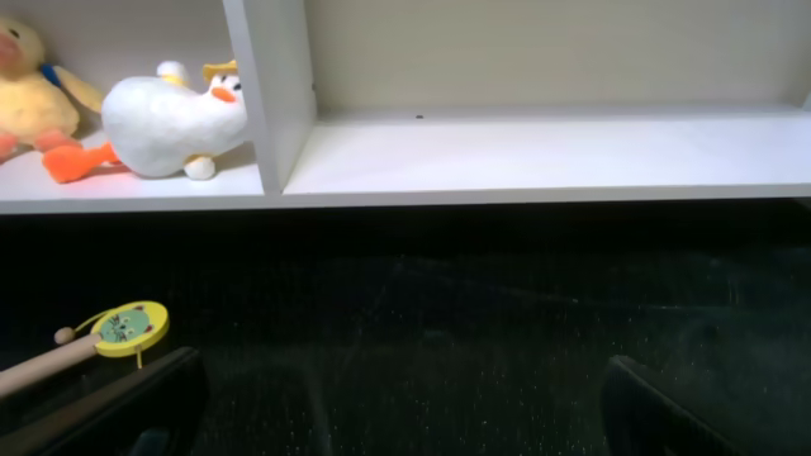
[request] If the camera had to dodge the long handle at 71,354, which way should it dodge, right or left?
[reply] right
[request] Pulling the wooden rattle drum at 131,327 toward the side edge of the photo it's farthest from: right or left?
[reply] right
